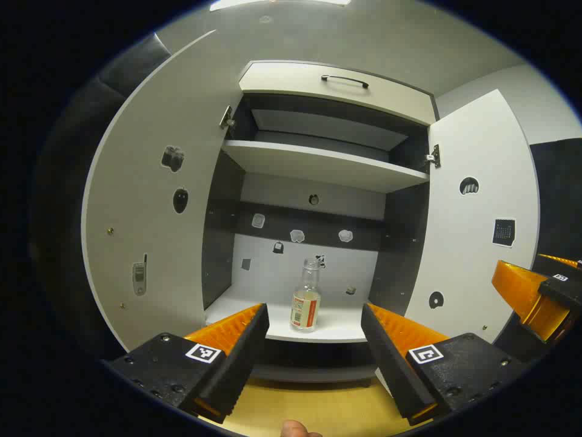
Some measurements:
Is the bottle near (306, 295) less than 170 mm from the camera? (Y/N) N.
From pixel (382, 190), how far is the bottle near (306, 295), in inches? Looks like 17.0 in.
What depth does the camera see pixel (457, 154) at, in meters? That's 0.245 m.
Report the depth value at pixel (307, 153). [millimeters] 379 mm from the camera.
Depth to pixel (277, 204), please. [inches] I'd estimate 23.9 in.
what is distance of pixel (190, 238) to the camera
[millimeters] About 305 mm.
